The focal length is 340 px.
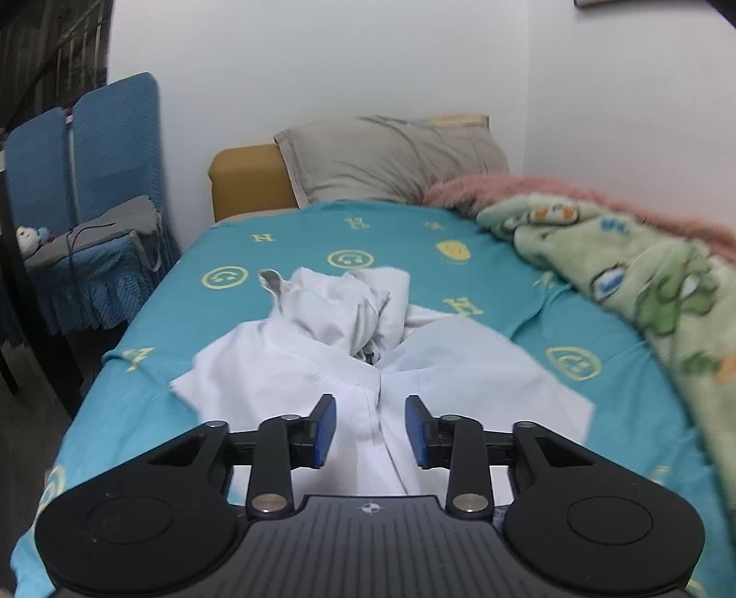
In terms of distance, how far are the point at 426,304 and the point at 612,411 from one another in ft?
0.843

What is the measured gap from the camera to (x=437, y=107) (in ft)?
3.198

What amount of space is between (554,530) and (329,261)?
50.7 centimetres

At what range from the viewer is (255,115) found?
0.887 metres

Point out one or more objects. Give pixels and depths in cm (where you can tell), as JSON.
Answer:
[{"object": "grey pillow", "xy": [387, 161], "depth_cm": 82.7}, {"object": "crumpled white cotton garment", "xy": [368, 350]}, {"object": "teal smiley-print bed sheet", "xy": [221, 258], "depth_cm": 55.4}]

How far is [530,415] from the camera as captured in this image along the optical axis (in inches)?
9.20

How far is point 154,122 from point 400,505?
1234 millimetres

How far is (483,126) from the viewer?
952 millimetres

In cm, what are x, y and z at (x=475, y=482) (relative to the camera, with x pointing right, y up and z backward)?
(2.3, -3.6, -6.7)

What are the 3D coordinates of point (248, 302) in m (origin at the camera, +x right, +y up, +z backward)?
(-0.156, 0.022, -0.417)

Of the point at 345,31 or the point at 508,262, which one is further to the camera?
the point at 345,31

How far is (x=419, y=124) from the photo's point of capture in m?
0.876

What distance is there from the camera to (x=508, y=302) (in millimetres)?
448

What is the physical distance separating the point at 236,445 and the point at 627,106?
42.51 inches

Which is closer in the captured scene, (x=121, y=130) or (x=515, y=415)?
(x=515, y=415)

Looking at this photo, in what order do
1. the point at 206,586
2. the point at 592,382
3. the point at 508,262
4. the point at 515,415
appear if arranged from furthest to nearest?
1. the point at 508,262
2. the point at 592,382
3. the point at 515,415
4. the point at 206,586

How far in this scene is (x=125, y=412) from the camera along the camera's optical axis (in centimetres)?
24.6

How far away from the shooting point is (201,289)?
453mm
